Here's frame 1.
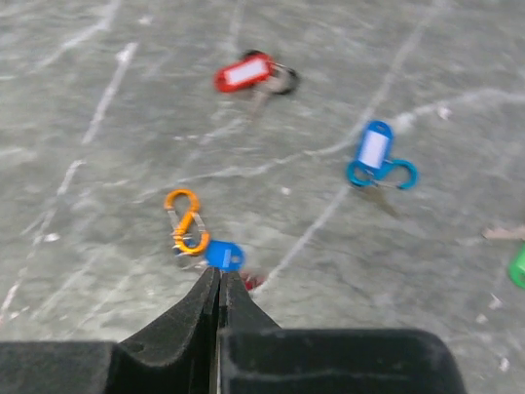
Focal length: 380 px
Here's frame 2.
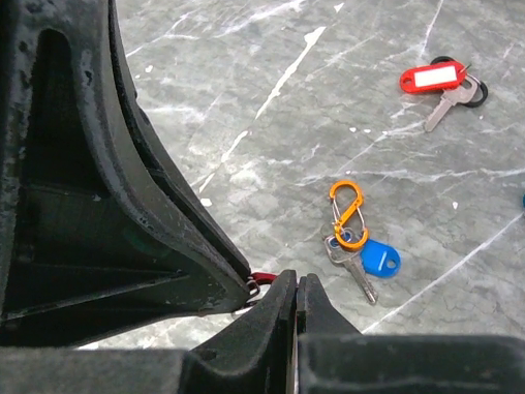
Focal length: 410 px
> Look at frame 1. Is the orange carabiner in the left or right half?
left
